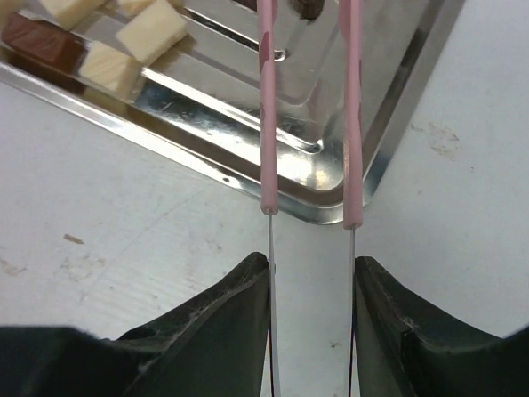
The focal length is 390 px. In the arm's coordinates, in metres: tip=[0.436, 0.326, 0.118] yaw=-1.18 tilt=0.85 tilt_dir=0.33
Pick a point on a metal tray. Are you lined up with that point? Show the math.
Metal tray: at (188, 117)
Spot straight below the gripper: (300, 237)
Error right in the image ≈ -0.071 m
Error up in the image ≈ 0.076 m
Image right, in the arm's axes = (cos(yaw), sin(yaw)) = (cos(-1.18), sin(-1.18)) = (0.381, -0.925)
Image up, in the arm's axes = (-sin(yaw), cos(yaw)) = (0.925, 0.381)
Move = error right · image right + error up · image up = -0.071 · (0.381, -0.925) + 0.076 · (0.925, 0.381) = (0.043, 0.095) m
New position = tip + move = (0.436, 0.326) + (0.043, 0.095) = (0.479, 0.421) m
Length of the move = √(0.043² + 0.095²) = 0.104 m
Lined up (within 0.02 m)? 0.104 ≥ 0.02, so no
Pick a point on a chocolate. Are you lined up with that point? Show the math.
Chocolate: at (39, 40)
Spot straight below the gripper: (300, 237)
Error right in the image ≈ -0.151 m
Error up in the image ≈ 0.115 m
Image right, in the arm's axes = (cos(yaw), sin(yaw)) = (cos(-1.18), sin(-1.18)) = (0.381, -0.925)
Image up, in the arm's axes = (-sin(yaw), cos(yaw)) = (0.925, 0.381)
Move = error right · image right + error up · image up = -0.151 · (0.381, -0.925) + 0.115 · (0.925, 0.381) = (0.049, 0.183) m
New position = tip + move = (0.436, 0.326) + (0.049, 0.183) = (0.485, 0.509) m
Length of the move = √(0.049² + 0.183²) = 0.189 m
Lined up (within 0.02 m)? 0.189 ≥ 0.02, so no
